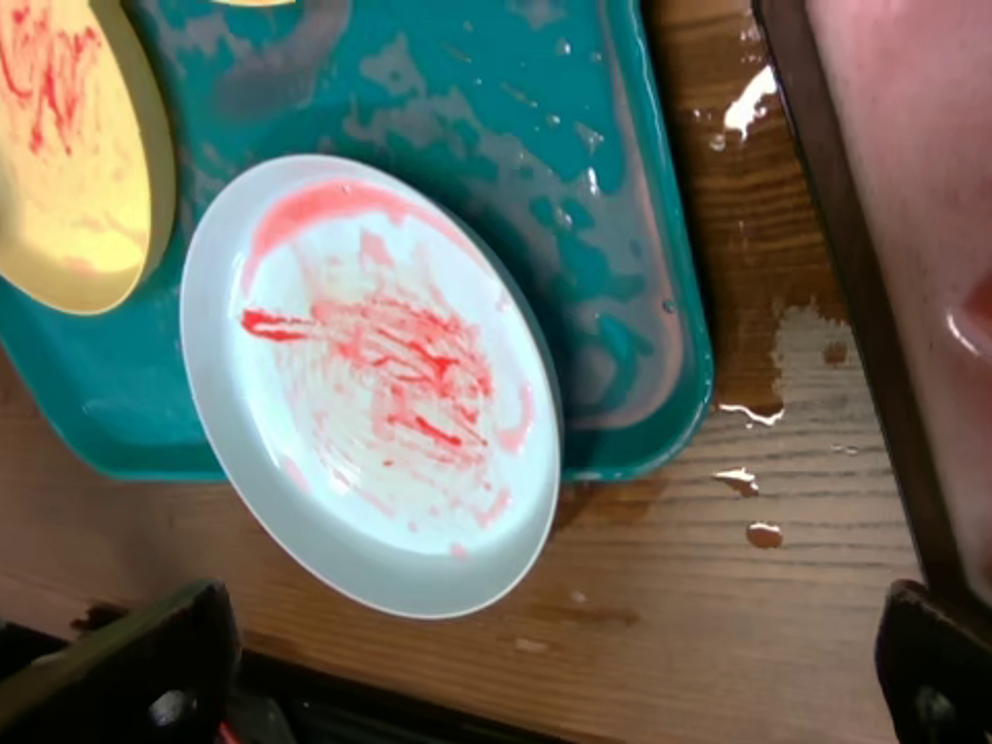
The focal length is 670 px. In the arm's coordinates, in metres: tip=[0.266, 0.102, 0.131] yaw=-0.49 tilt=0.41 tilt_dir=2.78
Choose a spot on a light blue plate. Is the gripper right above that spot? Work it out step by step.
Light blue plate: at (377, 373)
Where the gripper would land: (733, 295)
Gap right in the image ~ -0.132 m
Gap up in the image ~ -0.050 m
Image right, in the arm's axes = (cos(yaw), sin(yaw)) = (cos(-0.49), sin(-0.49)) = (0.882, -0.471)
Image up, in the arm's axes = (-sin(yaw), cos(yaw)) = (0.471, 0.882)
Move = gap right * image right + gap up * image up = -0.132 * (0.882, -0.471) + (-0.050) * (0.471, 0.882) = (-0.140, 0.018) m
Goal = tip + move = (0.266, 0.102) + (-0.140, 0.018) = (0.126, 0.120) m
Length of the move = sqrt((-0.140)**2 + 0.018**2) = 0.141 m
Lined up (within 0.02 m)? 0.141 >= 0.02, so no
